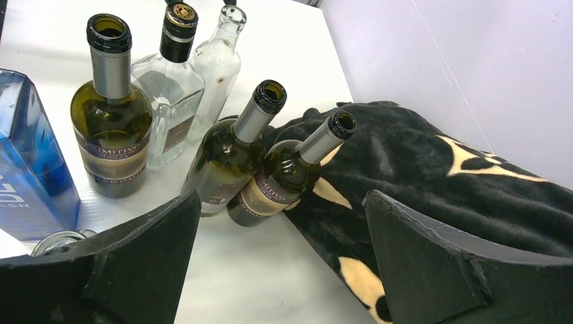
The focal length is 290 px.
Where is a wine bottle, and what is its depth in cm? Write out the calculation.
Position in the image: (230, 156)
Edge pixels: (213, 125), (260, 167)
Apparent size = √((260 - 213)² + (167 - 125)²) = 63 px
True size ≈ 7.1 cm
Distance = focal length × true size / apparent size = 290 × 7.1 / 63 = 32.7 cm
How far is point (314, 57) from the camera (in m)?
0.776
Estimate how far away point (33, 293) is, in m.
0.053
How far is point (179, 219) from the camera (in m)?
0.119
